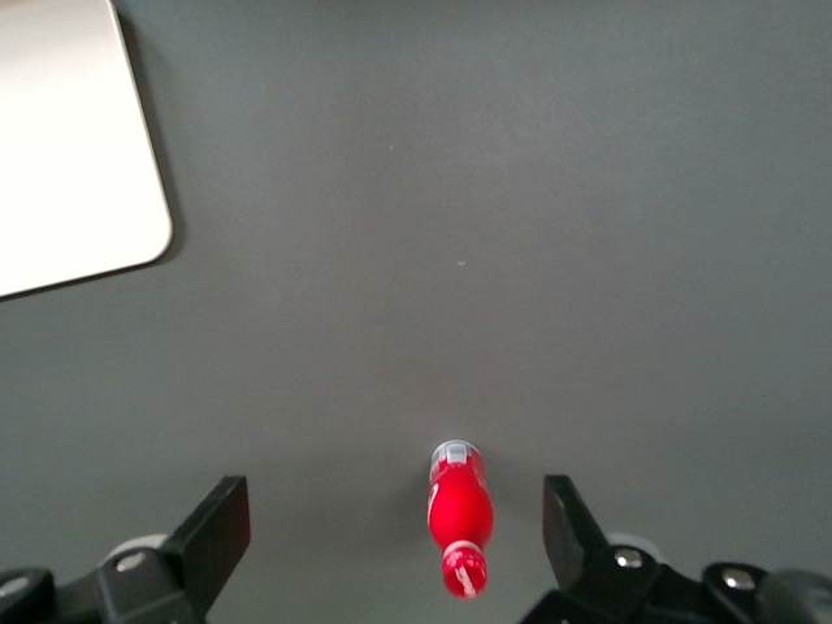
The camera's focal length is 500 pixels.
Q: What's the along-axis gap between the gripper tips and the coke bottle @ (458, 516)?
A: 19.7 centimetres
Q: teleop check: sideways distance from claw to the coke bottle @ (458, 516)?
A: right by 3.5 centimetres
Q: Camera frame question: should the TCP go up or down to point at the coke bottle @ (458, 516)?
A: down
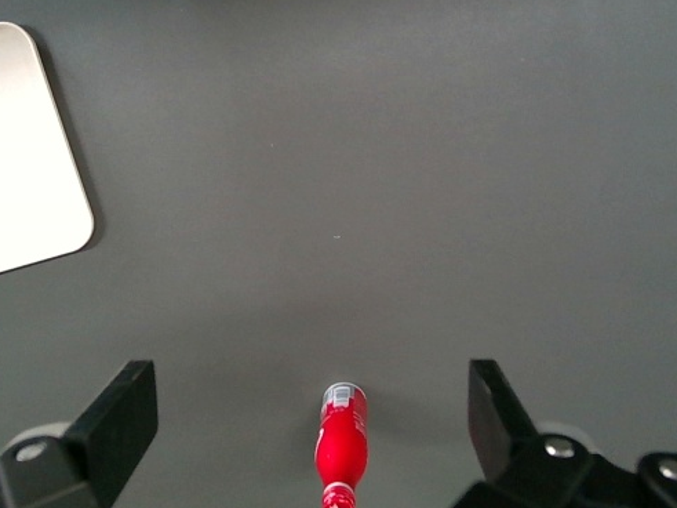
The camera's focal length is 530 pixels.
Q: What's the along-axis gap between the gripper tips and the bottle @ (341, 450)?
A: 32.3 centimetres
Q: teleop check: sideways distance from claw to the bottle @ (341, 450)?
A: right by 0.9 centimetres
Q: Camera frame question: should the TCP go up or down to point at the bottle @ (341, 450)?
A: down
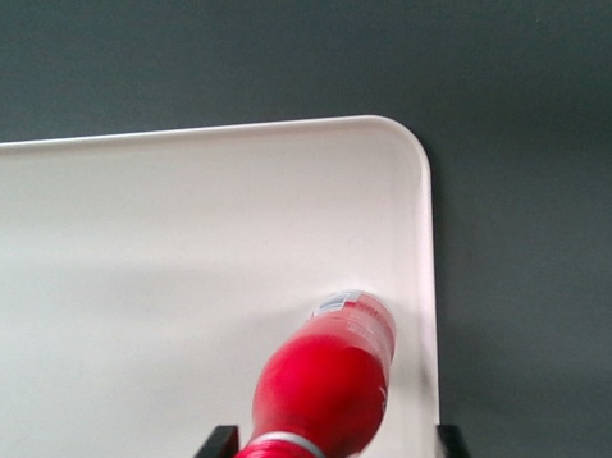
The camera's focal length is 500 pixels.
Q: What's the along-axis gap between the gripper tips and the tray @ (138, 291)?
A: 15.6 centimetres
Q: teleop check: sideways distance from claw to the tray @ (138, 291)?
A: left by 13.1 centimetres
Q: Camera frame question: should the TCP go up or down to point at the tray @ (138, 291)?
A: up
